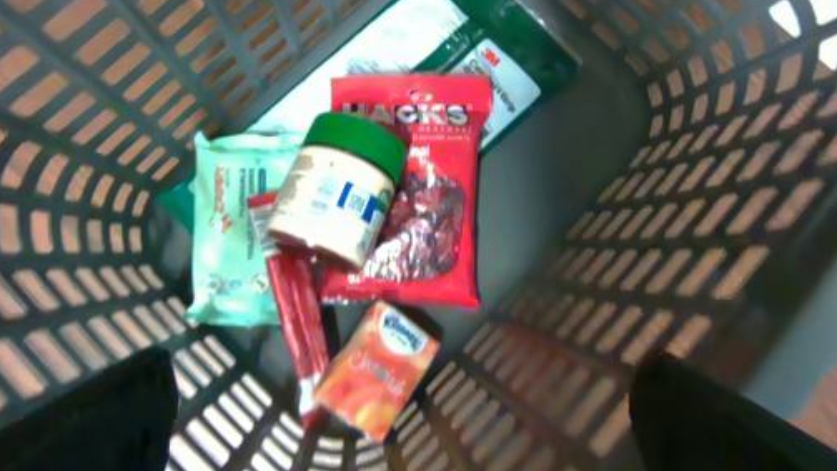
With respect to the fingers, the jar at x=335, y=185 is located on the left.
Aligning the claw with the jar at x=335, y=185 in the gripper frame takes 3.8 centimeters left and 6.5 centimeters down.
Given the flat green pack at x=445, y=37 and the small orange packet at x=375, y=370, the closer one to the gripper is the small orange packet.
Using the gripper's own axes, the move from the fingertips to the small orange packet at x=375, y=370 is 1.6 centimeters left, 18.5 centimeters down and 18.7 centimeters forward.
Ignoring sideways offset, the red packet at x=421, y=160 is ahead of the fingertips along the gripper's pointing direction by 27.0 centimeters.
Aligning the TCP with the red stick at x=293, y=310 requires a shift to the left.
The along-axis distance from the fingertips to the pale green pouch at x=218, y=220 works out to 24.1 centimeters.
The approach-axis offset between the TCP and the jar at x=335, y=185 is 21.1 centimeters.
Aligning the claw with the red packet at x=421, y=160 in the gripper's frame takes 1.4 centimeters right and 7.5 centimeters down.
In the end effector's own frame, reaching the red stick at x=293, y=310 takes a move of 7.0 centimeters left, 15.7 centimeters down and 21.2 centimeters forward.
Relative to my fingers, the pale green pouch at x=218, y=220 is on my left.
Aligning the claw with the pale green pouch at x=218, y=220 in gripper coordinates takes 12.1 centimeters left and 10.6 centimeters down.
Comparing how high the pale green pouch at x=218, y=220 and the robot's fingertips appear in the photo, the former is higher.
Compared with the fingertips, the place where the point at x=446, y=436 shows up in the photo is lower.
